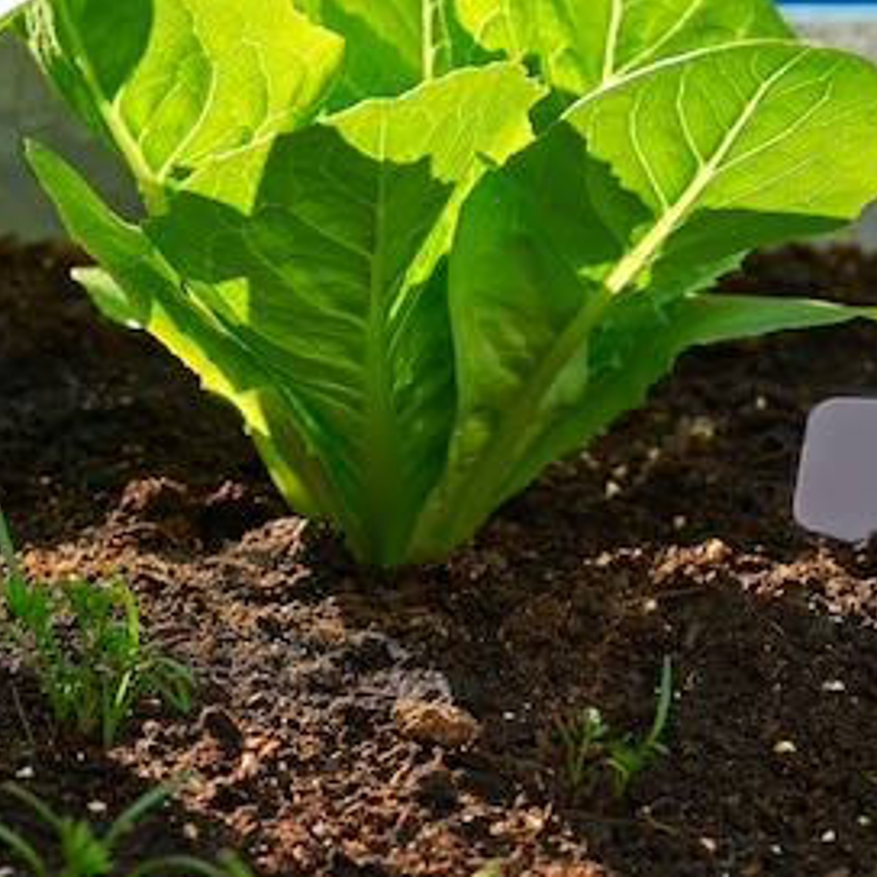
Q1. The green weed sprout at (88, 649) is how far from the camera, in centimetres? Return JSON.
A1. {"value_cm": 61.4}

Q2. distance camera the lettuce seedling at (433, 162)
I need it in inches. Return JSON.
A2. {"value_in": 24.3}

